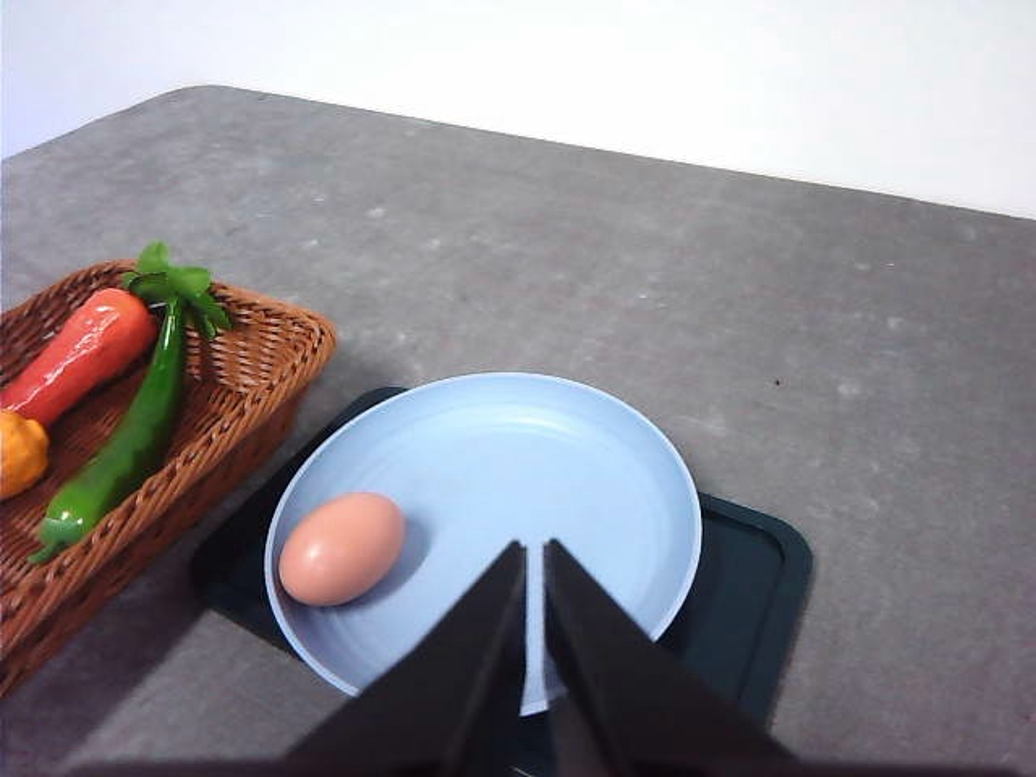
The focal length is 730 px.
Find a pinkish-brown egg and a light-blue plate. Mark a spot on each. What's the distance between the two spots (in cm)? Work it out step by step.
Pinkish-brown egg: pixel (347, 543), depth ≈ 31.3 cm
Light-blue plate: pixel (491, 460), depth ≈ 39.4 cm
Difference in the image plane ≈ 6.3 cm
Depth difference = 39.4 - 31.3 = 8.1 cm
Straight-line distance = √(difference in the image plane² + depth difference²) = √(6.3² + 8.1²) = 10.3 cm
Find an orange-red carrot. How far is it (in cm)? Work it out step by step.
Pixel: (114, 327)
Edge pixels: (54, 337), (99, 383)
Apparent span = √((99 - 54)² + (383 - 337)²) = 64 px
Physical span ≈ 3.4 cm
Distance from the camera = focal length × physical span / apparent span = 730 × 3.4 / 64 = 38.8 cm
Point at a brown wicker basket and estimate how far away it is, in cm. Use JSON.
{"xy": [264, 387], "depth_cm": 36.5}
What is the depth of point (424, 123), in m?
0.79
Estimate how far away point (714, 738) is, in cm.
6.8
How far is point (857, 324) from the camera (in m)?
0.49
